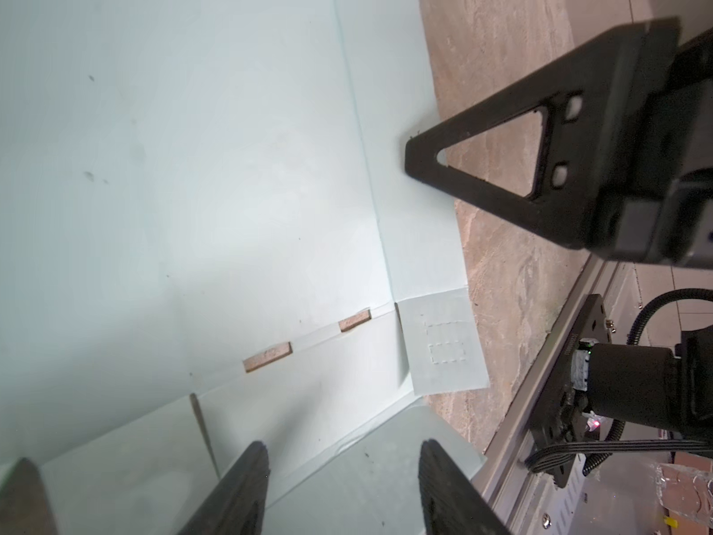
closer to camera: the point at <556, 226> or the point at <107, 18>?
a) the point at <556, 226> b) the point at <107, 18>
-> b
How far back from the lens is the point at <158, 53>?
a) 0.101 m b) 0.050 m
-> a
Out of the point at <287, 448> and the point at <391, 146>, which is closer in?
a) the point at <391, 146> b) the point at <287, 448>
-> b
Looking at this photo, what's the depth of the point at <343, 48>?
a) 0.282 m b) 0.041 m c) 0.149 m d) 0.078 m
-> c
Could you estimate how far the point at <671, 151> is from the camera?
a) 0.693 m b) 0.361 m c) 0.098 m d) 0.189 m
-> c
